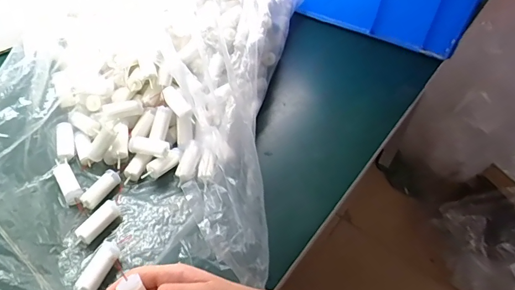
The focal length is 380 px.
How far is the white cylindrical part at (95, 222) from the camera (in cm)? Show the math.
Endpoints: (78, 240), (117, 204)
Real size ≈ 5.7 cm
Size in pixels = √((117 - 78)² + (240 - 204)²) = 53 px
Distance = focal length · real size / size in pixels = 380 · 5.7 / 53 = 40.9 cm
